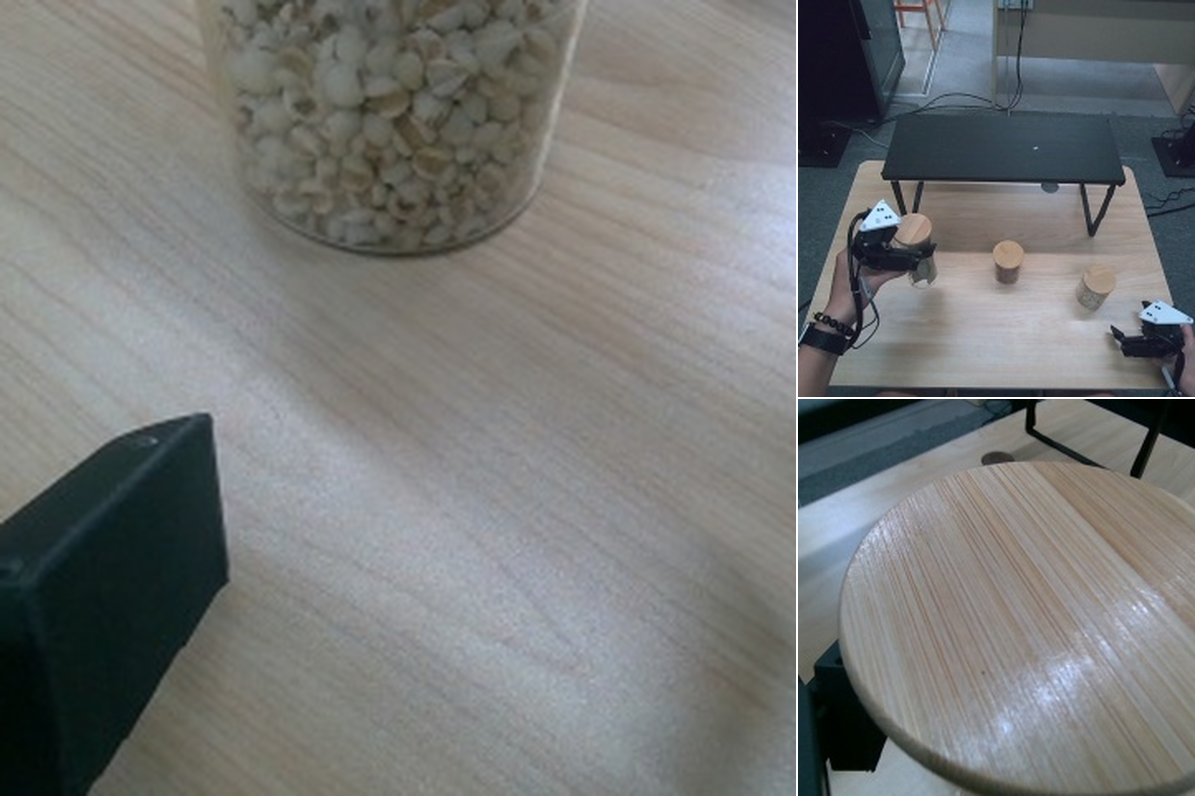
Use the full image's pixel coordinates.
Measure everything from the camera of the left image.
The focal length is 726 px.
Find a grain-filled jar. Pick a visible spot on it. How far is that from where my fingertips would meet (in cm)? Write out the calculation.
Where the fingertips would meet: pixel (542, 451), depth ≈ 11.2 cm
Grain-filled jar: pixel (388, 111), depth ≈ 11.3 cm
Forward = object depth − fingertip depth = 11.3 − 11.2 = 0.1 cm
Right of the fingertips ≈ -2.4 cm
Down from the fingertips ≈ -5.3 cm
Total distance = √(forward² + right² + down²) = √(0.1² + (-2.4)² + (-5.3)²) = 5.8 cm
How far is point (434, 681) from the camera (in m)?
0.102
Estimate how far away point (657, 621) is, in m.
0.111
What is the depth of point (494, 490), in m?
0.118
